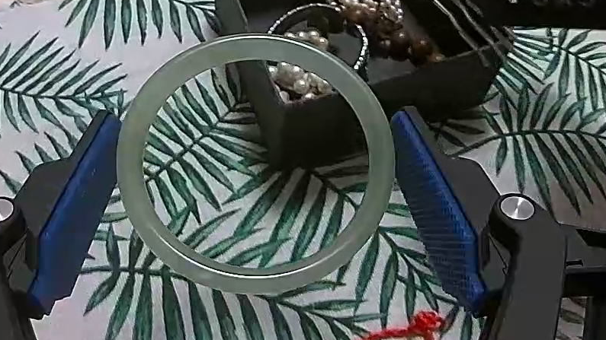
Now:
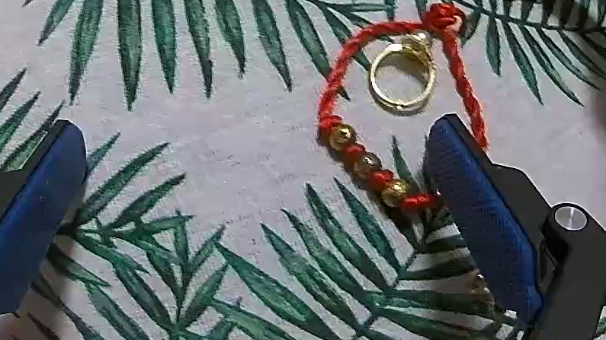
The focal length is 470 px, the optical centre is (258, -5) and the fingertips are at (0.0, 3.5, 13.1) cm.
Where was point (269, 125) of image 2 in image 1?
out of view
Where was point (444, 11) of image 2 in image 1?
[426, 320]
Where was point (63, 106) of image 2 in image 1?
out of view
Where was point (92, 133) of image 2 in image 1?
out of view
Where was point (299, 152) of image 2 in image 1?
out of view
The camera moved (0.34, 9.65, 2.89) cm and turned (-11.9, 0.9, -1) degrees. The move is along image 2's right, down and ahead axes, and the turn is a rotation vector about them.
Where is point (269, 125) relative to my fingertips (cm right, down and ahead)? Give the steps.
Match in image 1: out of view, so can't triangulate
Estimated depth ≈ 12.9 cm
Right of the camera = (x - centre x) * depth / focal length = (269 - 258) * 12.9 / 470 = 0.3 cm
Down from the camera = (y - centre y) * depth / focal length = (125 - (-5)) * 12.9 / 470 = 3.6 cm
Offset = (right, down, depth) - fingertips = (0.3, 3.6, 12.9) - (0.0, 3.5, 13.1) = (0.3, 0.1, -0.2) cm
Would closing now pinch that exact spot? yes
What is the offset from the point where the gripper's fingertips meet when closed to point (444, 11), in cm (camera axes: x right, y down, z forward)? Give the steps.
Match in image 1: (426, 320)
Lens distortion: too large to triangulate
Estimated depth ≈ 14.8 cm
Right of the camera ≈ 6.2 cm
Down from the camera ≈ 0.5 cm
Offset = (right, down, depth) - fingertips = (6.2, 0.5, 14.8) - (0.0, 3.5, 13.1) = (6.2, -3.0, 1.7) cm
Would closing now pinch that exact spot? no
